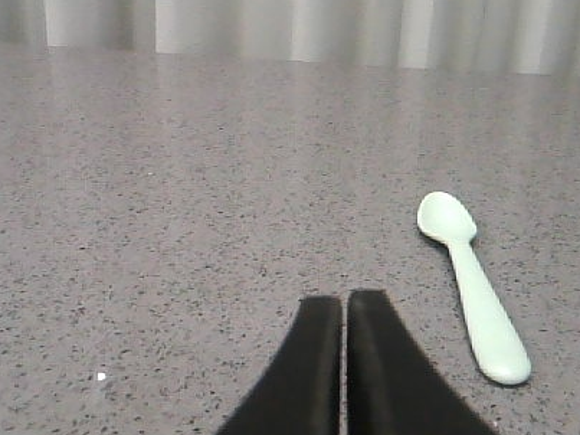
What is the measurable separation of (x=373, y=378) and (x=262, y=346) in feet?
0.734

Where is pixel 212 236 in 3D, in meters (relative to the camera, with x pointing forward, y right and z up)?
(0.394, -0.042, -0.010)

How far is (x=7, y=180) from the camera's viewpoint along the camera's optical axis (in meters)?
0.454

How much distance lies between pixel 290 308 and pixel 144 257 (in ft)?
0.286

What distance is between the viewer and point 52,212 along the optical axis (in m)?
0.417

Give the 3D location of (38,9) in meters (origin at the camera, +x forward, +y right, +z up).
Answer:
(0.772, -0.269, 0.223)

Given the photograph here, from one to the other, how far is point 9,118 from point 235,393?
361 mm

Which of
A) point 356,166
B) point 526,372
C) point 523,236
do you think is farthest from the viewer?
point 356,166

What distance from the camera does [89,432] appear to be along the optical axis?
10.45 inches

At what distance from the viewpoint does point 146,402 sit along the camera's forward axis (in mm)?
280

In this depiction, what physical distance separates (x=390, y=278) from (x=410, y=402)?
279 millimetres

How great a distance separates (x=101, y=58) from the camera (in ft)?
2.368

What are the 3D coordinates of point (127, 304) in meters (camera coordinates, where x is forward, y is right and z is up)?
(0.336, -0.074, -0.039)

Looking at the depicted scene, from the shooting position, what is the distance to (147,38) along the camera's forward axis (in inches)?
30.66

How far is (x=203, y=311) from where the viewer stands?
0.331 m

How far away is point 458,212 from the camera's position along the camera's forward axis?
40.3 centimetres

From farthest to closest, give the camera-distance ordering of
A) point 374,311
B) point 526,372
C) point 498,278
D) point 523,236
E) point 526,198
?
point 526,198 > point 523,236 > point 498,278 > point 526,372 > point 374,311

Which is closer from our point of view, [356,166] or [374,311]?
[374,311]

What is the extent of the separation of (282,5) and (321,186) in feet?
1.173

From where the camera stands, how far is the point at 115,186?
1.475 feet

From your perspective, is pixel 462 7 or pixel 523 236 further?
pixel 462 7

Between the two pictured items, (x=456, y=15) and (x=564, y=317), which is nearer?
(x=564, y=317)

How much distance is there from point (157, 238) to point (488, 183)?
22.2 cm
